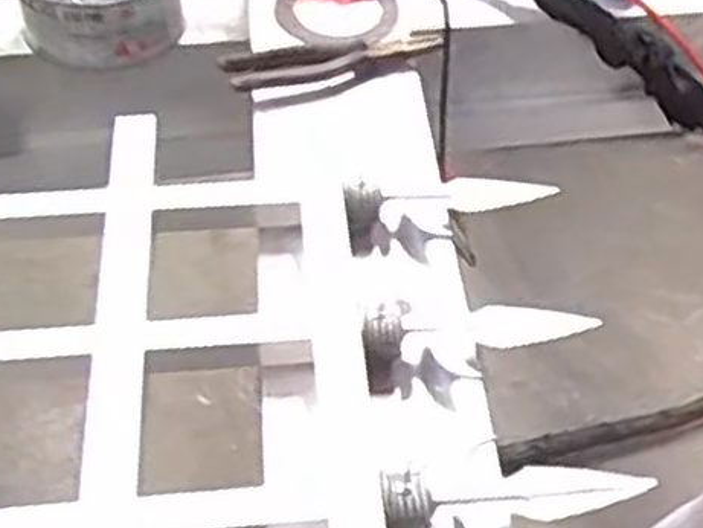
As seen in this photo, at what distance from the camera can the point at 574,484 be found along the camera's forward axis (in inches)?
26.43

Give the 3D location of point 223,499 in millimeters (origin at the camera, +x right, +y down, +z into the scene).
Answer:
(-74, 137, 649)

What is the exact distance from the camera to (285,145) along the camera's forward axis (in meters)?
1.002

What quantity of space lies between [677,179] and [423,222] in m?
0.968

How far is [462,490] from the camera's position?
26.23 inches

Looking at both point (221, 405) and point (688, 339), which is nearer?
point (221, 405)

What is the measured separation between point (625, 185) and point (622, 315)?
20.8 cm

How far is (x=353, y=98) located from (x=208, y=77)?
0.661 feet

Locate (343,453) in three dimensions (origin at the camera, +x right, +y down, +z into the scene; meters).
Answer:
(-0.005, 0.118, 0.693)

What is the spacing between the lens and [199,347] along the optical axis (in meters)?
0.739

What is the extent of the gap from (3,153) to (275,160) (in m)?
0.331

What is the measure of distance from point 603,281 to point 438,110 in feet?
1.970

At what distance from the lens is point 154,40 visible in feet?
3.602

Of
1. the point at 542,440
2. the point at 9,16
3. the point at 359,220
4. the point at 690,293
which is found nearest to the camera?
the point at 359,220

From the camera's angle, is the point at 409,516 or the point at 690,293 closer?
the point at 409,516

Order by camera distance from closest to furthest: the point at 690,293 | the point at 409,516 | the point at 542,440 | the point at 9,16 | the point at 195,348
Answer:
the point at 409,516 → the point at 195,348 → the point at 9,16 → the point at 542,440 → the point at 690,293

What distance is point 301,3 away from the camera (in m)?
1.072

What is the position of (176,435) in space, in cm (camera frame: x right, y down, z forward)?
(-11.7, 11.5, 74.5)

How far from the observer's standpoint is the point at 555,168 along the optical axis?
1.685m

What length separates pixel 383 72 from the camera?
1.001m

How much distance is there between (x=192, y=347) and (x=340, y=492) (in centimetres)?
15.2

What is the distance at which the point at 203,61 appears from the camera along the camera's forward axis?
1.122 meters

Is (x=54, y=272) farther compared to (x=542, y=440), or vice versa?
(x=542, y=440)
